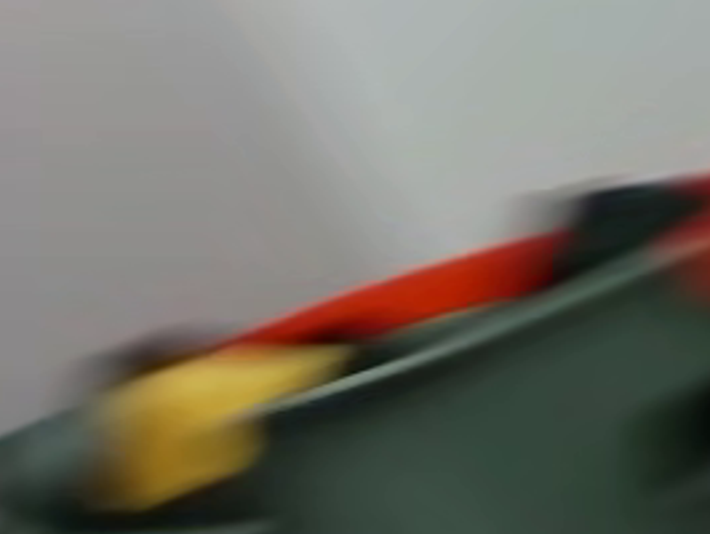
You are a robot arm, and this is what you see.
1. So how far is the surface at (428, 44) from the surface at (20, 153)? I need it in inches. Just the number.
7.7
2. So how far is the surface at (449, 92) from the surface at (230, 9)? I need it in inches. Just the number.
5.8
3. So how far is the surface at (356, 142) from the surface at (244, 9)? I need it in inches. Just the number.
3.3
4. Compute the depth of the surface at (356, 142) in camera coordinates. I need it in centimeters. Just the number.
75.3
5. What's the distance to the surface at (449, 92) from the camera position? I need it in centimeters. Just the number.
69.2
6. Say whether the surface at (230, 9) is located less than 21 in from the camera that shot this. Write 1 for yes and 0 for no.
0
